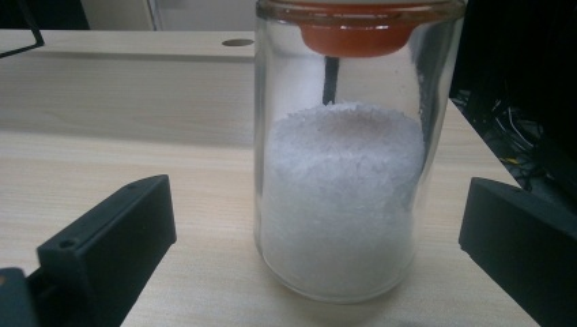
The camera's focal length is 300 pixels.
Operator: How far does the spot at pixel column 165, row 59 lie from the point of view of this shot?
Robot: ~35.0 cm
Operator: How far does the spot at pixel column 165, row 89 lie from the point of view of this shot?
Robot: ~27.0 cm
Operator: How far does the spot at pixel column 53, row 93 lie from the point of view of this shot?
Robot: ~26.7 cm
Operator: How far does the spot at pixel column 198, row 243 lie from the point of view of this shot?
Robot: ~12.2 cm
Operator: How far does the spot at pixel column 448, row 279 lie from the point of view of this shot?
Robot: ~10.7 cm
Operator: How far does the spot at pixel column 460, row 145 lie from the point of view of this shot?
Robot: ~18.2 cm
